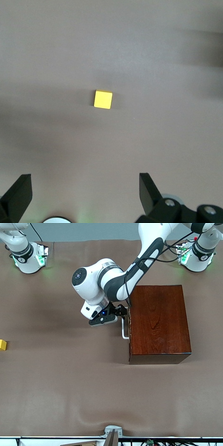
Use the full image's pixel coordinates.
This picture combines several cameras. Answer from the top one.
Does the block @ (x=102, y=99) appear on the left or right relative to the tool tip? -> Right, I think.
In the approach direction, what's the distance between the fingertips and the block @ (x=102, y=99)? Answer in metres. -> Estimated 0.393 metres.
